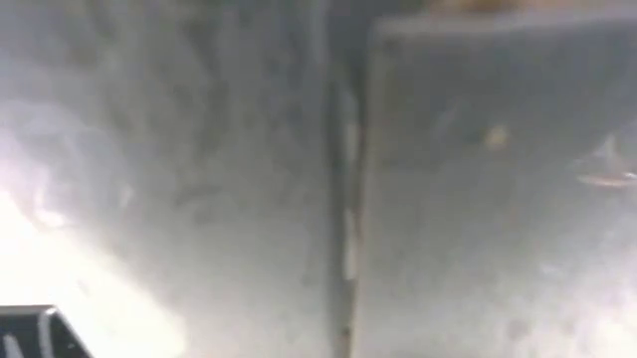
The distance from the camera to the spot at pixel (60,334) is 0.04 metres.
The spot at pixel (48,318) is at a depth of 0.04 metres.
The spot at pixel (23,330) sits 0.04 metres from the camera.
